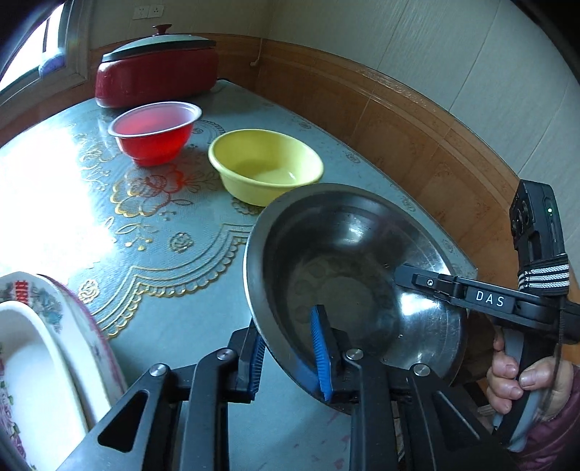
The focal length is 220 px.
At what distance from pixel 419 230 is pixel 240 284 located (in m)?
0.160

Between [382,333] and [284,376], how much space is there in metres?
0.084

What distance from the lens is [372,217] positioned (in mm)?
183

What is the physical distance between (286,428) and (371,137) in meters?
1.134

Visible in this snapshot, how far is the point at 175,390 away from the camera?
0.201 ft

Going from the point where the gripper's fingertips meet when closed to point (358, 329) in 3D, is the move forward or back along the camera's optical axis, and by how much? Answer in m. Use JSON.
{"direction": "forward", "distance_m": 0.030}

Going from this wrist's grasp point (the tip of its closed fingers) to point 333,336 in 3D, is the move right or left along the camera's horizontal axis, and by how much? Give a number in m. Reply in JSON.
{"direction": "right", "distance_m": 0.020}

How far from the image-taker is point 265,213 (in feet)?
0.452

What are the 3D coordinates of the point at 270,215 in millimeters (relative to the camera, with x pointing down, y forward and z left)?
(-23, 137, 11)

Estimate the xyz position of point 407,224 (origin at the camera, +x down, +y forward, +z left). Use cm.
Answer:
(-2.5, 17.7, -10.6)

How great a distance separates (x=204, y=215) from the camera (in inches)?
7.74

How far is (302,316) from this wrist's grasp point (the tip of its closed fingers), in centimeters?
2.6

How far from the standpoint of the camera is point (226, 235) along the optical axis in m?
0.190

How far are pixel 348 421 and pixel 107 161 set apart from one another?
38.8 centimetres

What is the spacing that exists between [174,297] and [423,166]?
1.033 m

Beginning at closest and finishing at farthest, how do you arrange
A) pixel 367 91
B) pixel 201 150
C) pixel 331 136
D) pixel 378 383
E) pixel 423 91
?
pixel 378 383
pixel 201 150
pixel 331 136
pixel 423 91
pixel 367 91

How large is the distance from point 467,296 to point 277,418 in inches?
5.51

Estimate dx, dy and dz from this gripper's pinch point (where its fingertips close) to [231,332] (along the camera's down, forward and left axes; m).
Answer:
(0.020, 0.013, 0.039)

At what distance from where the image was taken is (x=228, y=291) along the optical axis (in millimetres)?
161

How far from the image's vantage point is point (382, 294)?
0.177m

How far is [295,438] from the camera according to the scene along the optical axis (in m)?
0.107

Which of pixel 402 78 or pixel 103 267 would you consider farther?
pixel 402 78

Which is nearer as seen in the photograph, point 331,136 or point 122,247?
point 122,247

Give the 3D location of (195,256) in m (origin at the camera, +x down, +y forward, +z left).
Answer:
(0.003, 0.169, 0.075)

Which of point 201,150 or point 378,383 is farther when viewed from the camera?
point 201,150

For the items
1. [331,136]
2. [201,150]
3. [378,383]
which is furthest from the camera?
[331,136]

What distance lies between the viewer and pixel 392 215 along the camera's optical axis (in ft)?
0.588
